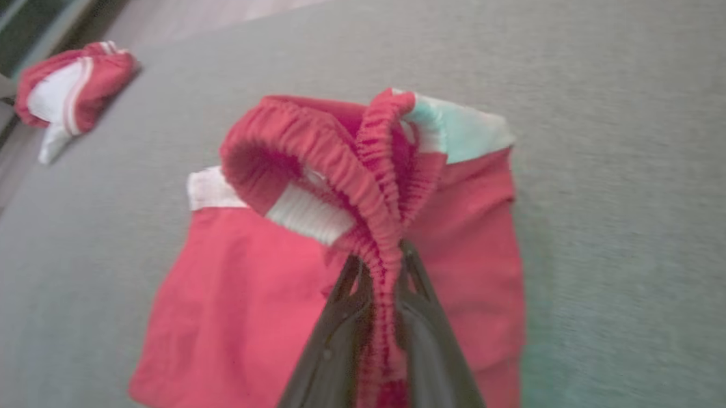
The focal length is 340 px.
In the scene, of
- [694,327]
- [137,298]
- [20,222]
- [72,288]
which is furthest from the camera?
[20,222]

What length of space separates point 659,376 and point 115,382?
1.101 feet

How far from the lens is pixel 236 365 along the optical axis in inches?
7.17

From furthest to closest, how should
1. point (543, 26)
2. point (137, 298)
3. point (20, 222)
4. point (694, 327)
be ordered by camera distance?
point (20, 222), point (137, 298), point (543, 26), point (694, 327)

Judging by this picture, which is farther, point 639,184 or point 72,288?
point 72,288

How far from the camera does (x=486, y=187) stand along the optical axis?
0.485ft

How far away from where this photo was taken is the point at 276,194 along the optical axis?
0.090 metres

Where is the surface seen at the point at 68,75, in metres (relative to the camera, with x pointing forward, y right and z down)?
(0.450, -0.383, -0.167)

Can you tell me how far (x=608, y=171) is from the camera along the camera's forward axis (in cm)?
16.4

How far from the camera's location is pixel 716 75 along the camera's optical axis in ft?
0.543

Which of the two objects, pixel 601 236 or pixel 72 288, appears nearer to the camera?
pixel 601 236

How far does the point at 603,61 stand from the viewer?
19.4 centimetres

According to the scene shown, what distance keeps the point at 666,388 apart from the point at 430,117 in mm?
144

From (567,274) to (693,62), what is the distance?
0.465 feet

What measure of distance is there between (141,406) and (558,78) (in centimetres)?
34.8

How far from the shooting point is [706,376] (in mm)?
117

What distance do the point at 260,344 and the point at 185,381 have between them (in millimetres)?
54

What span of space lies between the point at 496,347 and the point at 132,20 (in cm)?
224.9

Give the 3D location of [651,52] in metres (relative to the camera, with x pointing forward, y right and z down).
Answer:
(0.186, 0.166, -0.088)

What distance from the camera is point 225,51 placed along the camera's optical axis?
0.389m

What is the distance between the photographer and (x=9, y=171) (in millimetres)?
1551

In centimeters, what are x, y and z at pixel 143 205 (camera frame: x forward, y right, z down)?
(30.6, -19.5, 0.2)

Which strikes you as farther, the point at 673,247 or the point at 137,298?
the point at 137,298
